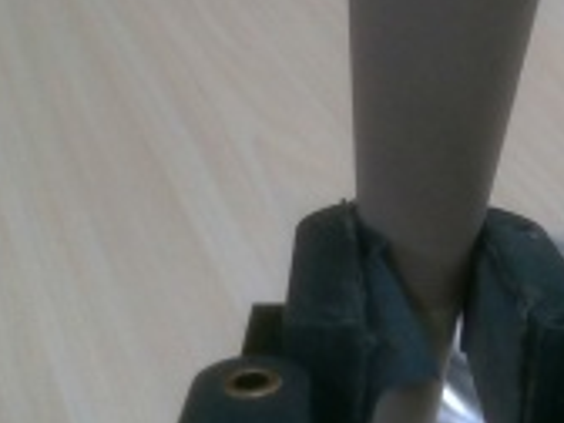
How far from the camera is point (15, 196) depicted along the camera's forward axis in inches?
14.74

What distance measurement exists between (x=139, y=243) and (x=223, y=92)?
0.120m

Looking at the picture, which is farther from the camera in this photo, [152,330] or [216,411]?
[152,330]

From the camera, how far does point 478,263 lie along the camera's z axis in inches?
3.64

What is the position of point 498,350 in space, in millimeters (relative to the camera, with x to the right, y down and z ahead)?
(25, 16, 83)

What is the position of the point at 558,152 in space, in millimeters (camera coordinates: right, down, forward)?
(160, -34, 408)

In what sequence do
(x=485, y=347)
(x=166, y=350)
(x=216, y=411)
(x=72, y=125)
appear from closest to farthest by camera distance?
(x=216, y=411) < (x=485, y=347) < (x=166, y=350) < (x=72, y=125)

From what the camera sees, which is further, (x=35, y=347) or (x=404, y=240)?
(x=35, y=347)

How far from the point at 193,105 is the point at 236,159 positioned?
0.051 meters

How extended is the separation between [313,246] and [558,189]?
1.089 feet

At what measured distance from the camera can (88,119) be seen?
0.414m

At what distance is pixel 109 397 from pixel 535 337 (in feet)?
0.838

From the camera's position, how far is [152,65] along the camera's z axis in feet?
1.472

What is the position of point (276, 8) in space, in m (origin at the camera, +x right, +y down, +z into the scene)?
(-0.002, -0.137, 0.495)

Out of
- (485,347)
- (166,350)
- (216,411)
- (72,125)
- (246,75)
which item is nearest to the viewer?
(216,411)

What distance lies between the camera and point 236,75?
44.5cm

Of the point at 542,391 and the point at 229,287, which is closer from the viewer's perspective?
the point at 542,391

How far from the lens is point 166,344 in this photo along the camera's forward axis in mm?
319

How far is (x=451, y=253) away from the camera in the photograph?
0.091 meters

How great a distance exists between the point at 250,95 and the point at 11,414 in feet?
0.721

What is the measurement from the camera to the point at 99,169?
0.388 metres

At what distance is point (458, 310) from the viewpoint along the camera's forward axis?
0.339ft

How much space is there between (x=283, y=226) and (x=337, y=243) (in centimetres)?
27.5
